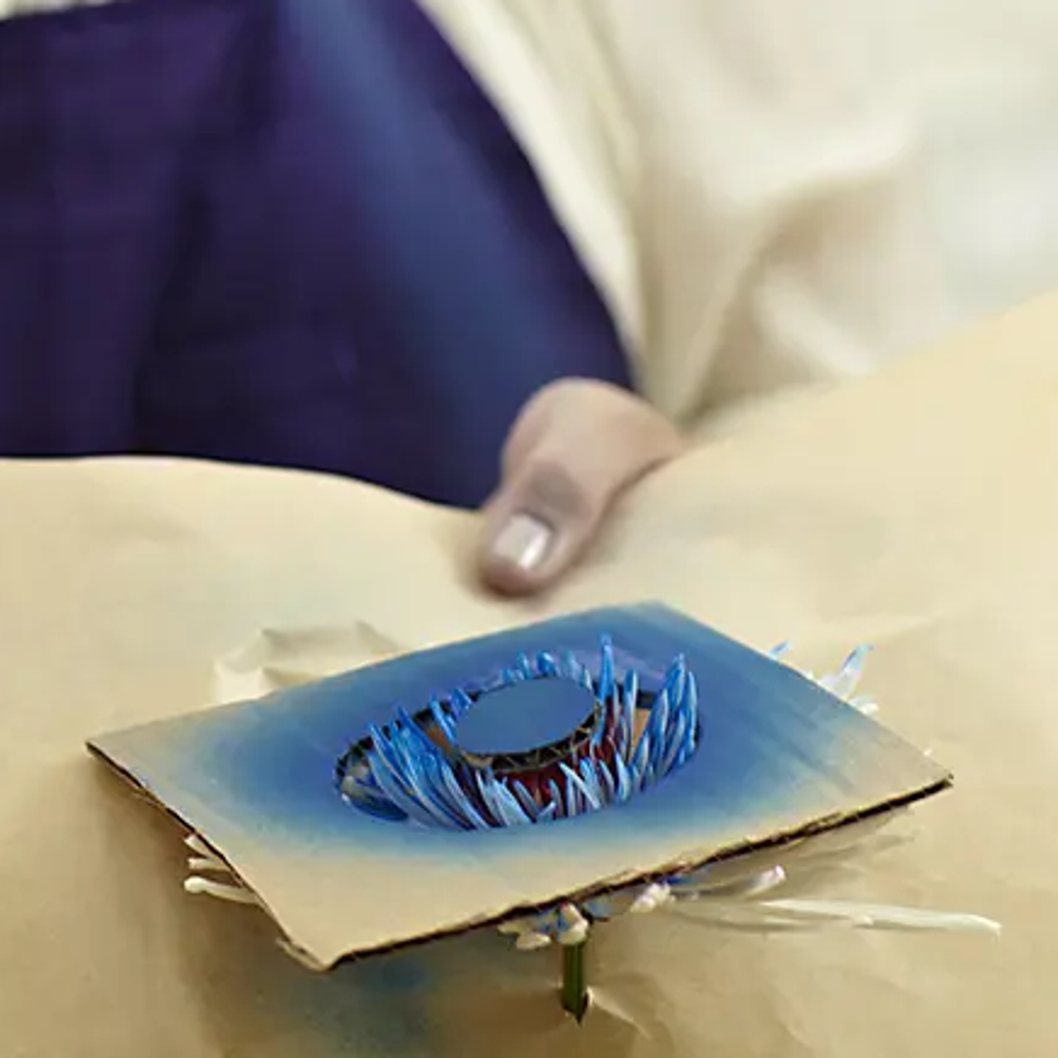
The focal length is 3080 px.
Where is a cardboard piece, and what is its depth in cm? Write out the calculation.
Position in the image: (505, 874)
Edges: (112, 765), (935, 765)
Span in pixels = 935 − 112 = 823 px
True span ≈ 17.1 cm
Distance = focal length × true span ÷ span in pixels = 3080 × 17.1 ÷ 823 = 64.0 cm
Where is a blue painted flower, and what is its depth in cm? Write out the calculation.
Position in the image: (527, 765)
Edges: (340, 787), (695, 712)
Span in pixels = √((695 − 340)² + (787 − 712)²) = 363 px
True span ≈ 7.7 cm
Distance = focal length × true span ÷ span in pixels = 3080 × 7.7 ÷ 363 = 65.3 cm
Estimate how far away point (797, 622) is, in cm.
72.5
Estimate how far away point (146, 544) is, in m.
0.720
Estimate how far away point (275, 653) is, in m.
0.720
